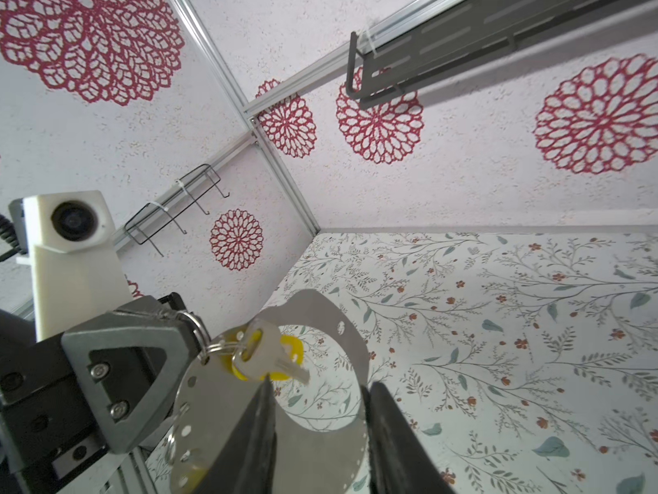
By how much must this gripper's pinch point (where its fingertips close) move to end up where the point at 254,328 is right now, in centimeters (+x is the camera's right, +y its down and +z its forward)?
(-3.3, -1.2, 3.8)

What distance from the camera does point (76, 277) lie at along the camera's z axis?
6.28 inches

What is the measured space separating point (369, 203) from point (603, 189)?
0.473 m

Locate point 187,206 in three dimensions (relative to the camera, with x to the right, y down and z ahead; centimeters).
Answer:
(-35.8, -9.6, 68.7)

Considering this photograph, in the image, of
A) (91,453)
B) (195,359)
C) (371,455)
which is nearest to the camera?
(371,455)

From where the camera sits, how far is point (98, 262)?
16.9 cm

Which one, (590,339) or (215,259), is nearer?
(590,339)

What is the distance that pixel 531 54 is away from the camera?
414 mm

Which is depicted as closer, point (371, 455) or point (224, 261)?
point (371, 455)

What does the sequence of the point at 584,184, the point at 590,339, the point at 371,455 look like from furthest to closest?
the point at 584,184 → the point at 590,339 → the point at 371,455

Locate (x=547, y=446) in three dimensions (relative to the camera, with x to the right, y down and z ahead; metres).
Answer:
(0.251, 0.215, 0.328)

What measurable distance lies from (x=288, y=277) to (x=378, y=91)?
1.793 ft

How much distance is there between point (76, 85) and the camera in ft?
1.776

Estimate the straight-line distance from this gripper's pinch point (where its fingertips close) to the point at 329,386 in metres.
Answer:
0.462

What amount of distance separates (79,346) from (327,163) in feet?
2.321

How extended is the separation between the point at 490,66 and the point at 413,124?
0.527 ft

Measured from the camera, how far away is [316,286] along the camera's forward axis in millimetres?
746

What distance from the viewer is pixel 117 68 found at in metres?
0.588

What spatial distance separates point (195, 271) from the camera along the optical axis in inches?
28.58

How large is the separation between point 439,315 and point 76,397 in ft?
1.637

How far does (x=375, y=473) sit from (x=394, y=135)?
24.67 inches

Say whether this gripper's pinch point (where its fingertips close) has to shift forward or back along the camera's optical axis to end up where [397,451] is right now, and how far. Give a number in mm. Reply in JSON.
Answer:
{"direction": "back", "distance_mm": 29}

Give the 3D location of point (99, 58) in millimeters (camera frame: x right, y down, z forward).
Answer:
(-487, -374, 564)

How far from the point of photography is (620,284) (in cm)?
41.0

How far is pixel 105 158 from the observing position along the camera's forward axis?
57.9 cm

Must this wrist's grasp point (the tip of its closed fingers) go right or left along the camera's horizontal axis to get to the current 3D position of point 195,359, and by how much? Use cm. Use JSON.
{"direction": "left", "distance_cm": 5.6}
